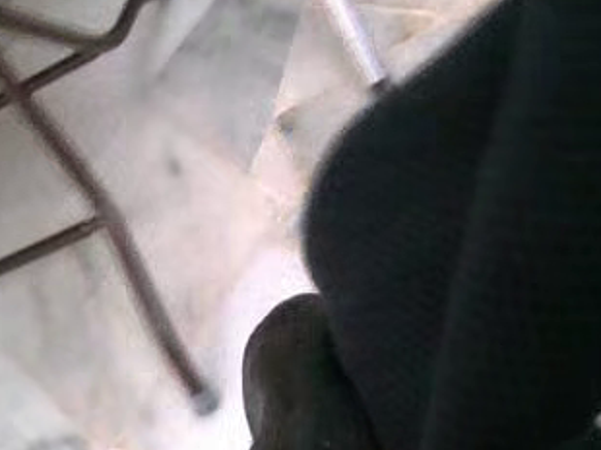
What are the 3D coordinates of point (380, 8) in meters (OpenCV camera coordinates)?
(0.099, -0.261, 0.990)

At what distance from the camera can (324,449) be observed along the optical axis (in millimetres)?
60

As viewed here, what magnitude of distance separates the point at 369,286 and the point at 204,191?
931mm

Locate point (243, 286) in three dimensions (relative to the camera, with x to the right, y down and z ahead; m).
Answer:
(-0.066, 0.072, 0.908)

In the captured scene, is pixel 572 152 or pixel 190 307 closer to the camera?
pixel 572 152

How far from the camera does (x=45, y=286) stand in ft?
3.405

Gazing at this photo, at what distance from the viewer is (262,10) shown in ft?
3.517

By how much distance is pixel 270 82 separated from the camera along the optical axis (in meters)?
1.015

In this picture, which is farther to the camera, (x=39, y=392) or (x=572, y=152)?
(x=39, y=392)

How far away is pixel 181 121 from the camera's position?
41.47 inches

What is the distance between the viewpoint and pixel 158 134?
1.061m

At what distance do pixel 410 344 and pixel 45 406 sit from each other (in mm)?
973

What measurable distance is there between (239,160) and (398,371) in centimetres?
92.8

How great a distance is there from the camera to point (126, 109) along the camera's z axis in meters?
1.105

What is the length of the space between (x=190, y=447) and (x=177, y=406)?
0.170ft

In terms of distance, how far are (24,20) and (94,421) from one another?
448 mm

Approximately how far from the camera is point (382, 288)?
0.066 m

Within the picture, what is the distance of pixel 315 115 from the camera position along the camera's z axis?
3.163 feet

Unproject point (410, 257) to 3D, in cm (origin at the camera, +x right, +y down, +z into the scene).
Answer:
(0.9, 0.3, 6.6)

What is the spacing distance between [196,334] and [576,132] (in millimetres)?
862
